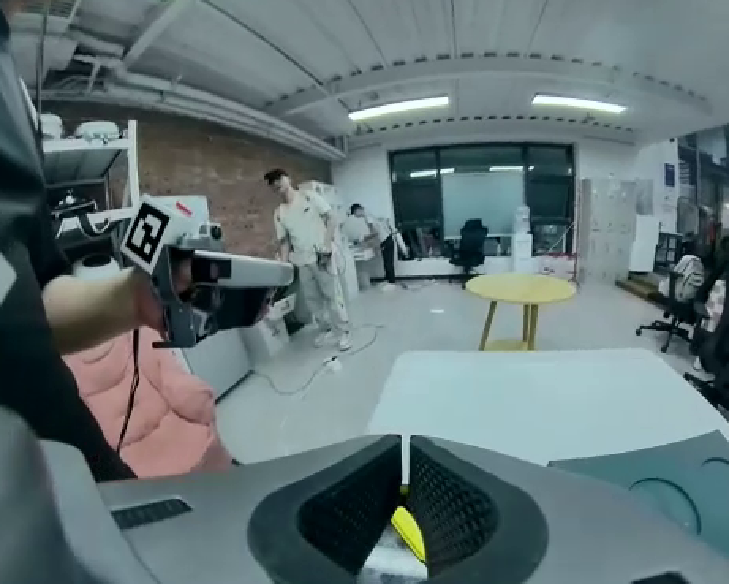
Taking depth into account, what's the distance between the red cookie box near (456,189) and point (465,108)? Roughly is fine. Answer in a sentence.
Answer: I can't find the red cookie box in this picture.
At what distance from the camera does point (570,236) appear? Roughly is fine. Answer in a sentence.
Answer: Along the camera's viewing axis, point (570,236) is 3.6 m out.
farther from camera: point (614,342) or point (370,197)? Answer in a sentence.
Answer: Checking point (614,342) against point (370,197), the farther from the camera turns out to be point (370,197).
